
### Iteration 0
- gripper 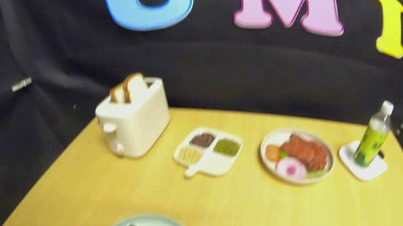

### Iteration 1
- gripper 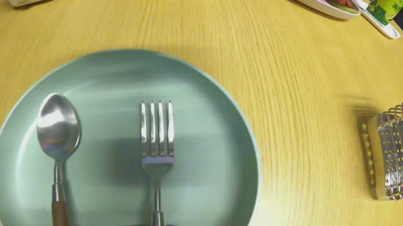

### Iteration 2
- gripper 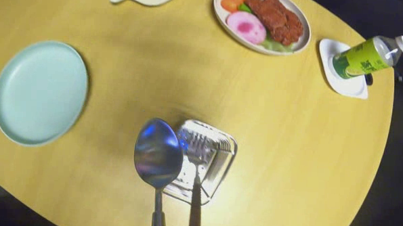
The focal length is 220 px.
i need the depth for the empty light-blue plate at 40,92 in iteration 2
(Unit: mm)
321
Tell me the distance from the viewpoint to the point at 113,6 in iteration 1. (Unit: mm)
247

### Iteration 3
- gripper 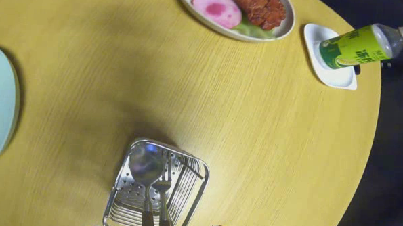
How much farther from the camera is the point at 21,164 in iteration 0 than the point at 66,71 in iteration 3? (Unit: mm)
475
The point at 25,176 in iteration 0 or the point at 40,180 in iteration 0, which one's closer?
point at 40,180 in iteration 0
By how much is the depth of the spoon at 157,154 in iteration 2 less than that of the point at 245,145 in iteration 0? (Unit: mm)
469
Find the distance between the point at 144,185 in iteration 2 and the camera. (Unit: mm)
309
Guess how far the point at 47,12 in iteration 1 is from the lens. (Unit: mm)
242
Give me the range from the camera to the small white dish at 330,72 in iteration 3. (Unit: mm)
360
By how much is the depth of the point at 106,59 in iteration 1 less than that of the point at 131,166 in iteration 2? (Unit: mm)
146
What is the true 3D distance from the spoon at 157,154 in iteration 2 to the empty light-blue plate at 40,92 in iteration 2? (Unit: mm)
309
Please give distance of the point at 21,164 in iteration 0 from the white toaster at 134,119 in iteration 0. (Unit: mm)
689
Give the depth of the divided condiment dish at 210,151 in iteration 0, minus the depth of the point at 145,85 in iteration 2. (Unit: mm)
231
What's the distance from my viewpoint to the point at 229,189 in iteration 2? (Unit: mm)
328
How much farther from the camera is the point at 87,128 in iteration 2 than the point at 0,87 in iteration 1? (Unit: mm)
142
